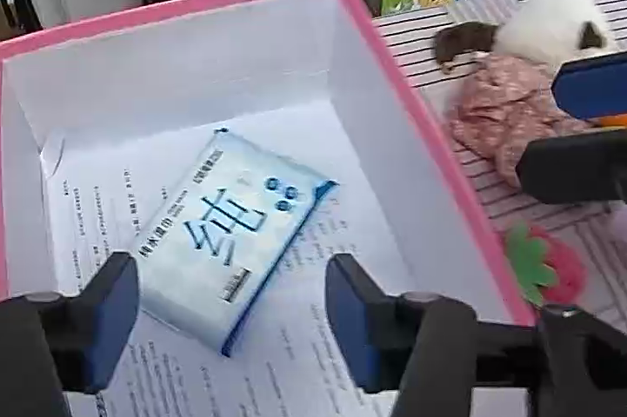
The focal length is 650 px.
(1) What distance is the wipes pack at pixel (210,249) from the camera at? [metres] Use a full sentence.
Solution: Along the camera's viewing axis, the wipes pack at pixel (210,249) is 0.363 m out.
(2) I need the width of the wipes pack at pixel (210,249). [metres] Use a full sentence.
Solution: To grasp the wipes pack at pixel (210,249), the gripper must open about 0.075 m.
